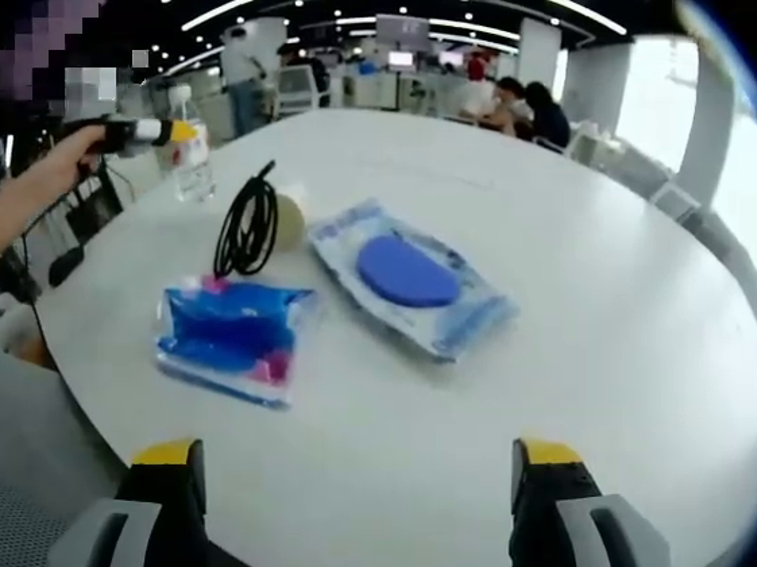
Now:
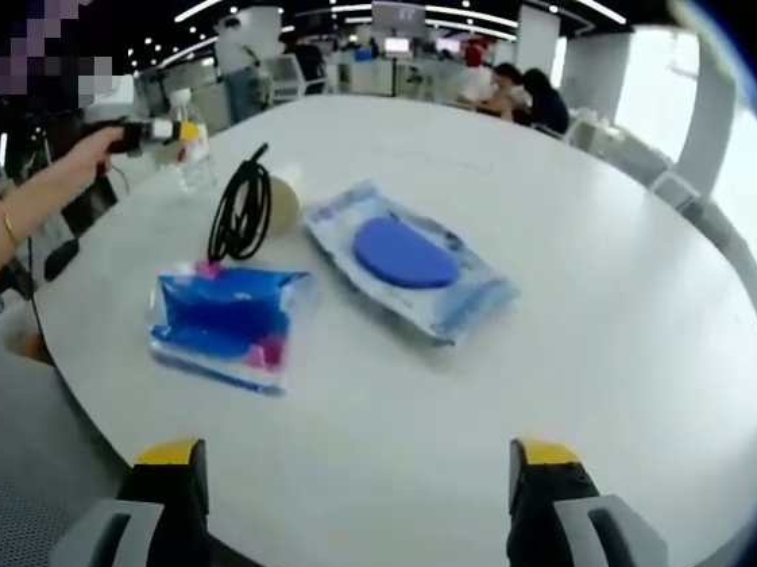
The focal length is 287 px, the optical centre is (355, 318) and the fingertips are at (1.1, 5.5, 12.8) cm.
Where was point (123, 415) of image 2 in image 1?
[127, 423]
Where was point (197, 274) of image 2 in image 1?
[204, 289]
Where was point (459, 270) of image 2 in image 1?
[460, 288]
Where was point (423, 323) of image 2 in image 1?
[424, 341]
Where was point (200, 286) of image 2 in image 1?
[208, 302]
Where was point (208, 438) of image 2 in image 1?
[206, 439]
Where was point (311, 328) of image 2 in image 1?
[316, 344]
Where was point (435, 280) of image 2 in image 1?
[436, 298]
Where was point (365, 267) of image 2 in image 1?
[368, 286]
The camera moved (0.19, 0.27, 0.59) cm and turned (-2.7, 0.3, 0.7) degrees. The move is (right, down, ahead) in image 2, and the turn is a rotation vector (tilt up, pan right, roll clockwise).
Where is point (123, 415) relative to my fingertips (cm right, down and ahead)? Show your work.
Match in image 1: (127, 423)
Lens distortion: too large to triangulate
Estimated depth ≈ 16.9 cm
Right of the camera ≈ -19.2 cm
Down from the camera ≈ 8.0 cm
From the fingertips = (right, down, depth) − fingertips = (-19.2, 8.0, 16.9) − (1.1, 5.5, 12.8) = (-20.3, 2.5, 4.1) cm
Is that point where the fingertips would close? no
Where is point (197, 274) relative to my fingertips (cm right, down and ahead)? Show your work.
Match in image 1: (204, 289)
Lens distortion: too large to triangulate
Estimated depth ≈ 23.3 cm
Right of the camera ≈ -14.5 cm
Down from the camera ≈ -4.1 cm
From the fingertips = (right, down, depth) − fingertips = (-14.5, -4.1, 23.3) − (1.1, 5.5, 12.8) = (-15.6, -9.6, 10.5) cm
Is that point where the fingertips would close? no
